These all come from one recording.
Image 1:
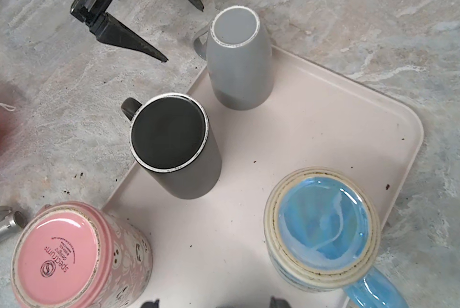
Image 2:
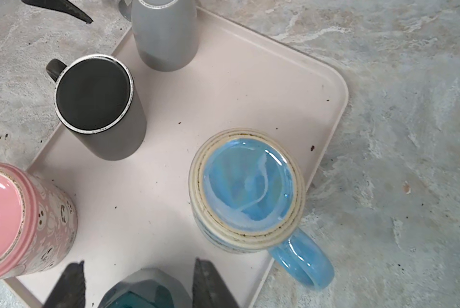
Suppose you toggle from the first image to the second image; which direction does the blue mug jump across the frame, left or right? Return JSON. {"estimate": "left"}
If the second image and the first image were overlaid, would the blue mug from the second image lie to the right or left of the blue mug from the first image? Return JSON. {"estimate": "left"}
